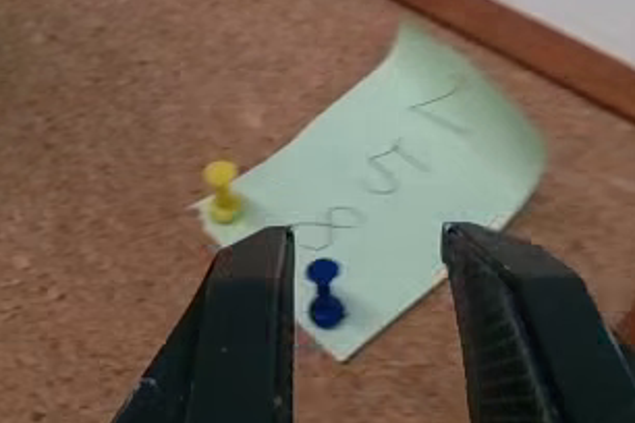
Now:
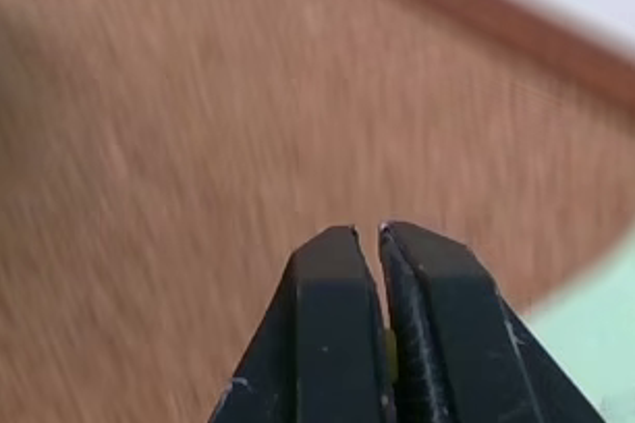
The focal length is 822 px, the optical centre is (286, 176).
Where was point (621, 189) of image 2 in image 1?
[379, 41]
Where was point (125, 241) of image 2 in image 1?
[49, 87]
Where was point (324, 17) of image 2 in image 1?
out of view
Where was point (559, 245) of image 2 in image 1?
[337, 75]
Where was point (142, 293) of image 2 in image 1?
[64, 116]
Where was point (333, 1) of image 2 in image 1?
out of view
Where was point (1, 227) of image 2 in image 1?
out of view
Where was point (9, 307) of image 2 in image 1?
out of view
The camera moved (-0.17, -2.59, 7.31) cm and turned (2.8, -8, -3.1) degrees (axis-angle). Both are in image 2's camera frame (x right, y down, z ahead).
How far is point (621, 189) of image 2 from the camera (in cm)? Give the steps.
In image 1: (379, 41)
Lens distortion: small
Without the rotation = (379, 41) rotated by (-2.8, 8, 3.1) degrees = (503, 87)
Shift in x = 503 - 621 = -118 px
Pixels from centre = 503 - 286 = 217 px
Depth = (focal length × move right - pixels from centre × move ahead) / shift = (822 × (-0.17) - 217 × 7.31) / (-118) = (-139.74 - 1586.27) / (-118) = -1726.01 / (-118) = 14.6 cm
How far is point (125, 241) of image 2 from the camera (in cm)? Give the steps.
In image 1: (49, 87)
Lens distortion: small
Without the rotation = (49, 87) rotated by (-2.8, 8, 3.1) degrees = (174, 120)
Shift in y = 120 - 241 = -121 px
Pixels from centre = 120 - 176 = -56 px
Depth = (focal length × move down - pixels from centre × move ahead) / shift = (822 × (-2.59) - (-56) × 7.31) / (-121) = (-2128.98 - (-409.36)) / (-121) = -1719.62 / (-121) = 14.2 cm
